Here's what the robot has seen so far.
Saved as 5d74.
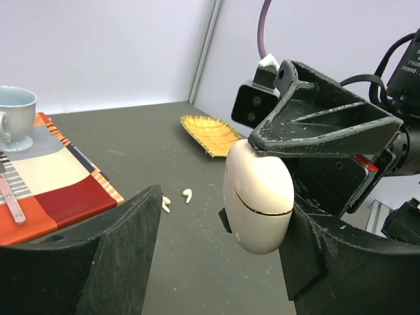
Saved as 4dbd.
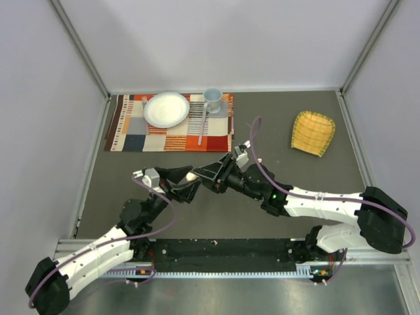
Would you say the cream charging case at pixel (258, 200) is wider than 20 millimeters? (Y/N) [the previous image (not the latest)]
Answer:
Y
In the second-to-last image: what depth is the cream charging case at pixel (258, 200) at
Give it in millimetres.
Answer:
103 millimeters or so.
